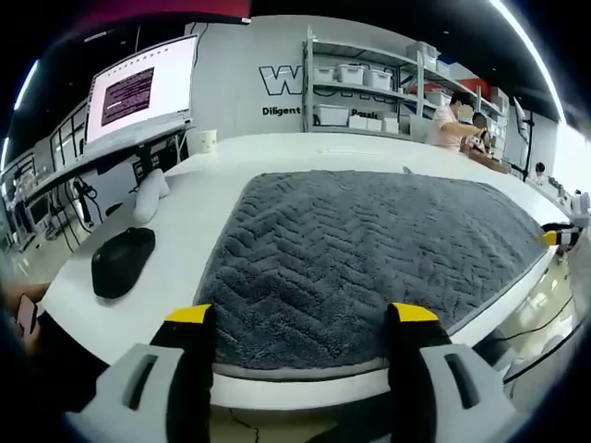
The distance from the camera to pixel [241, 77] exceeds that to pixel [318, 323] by 196.7 cm.
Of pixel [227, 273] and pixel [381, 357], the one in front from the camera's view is pixel [381, 357].
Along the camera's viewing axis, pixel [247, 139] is 84.3 cm out.
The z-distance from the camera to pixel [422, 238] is 18.3 cm.
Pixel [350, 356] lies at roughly 9.0 cm from the camera.
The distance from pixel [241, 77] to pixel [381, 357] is 298.4 cm.
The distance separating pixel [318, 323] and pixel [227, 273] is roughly 8.0 cm.
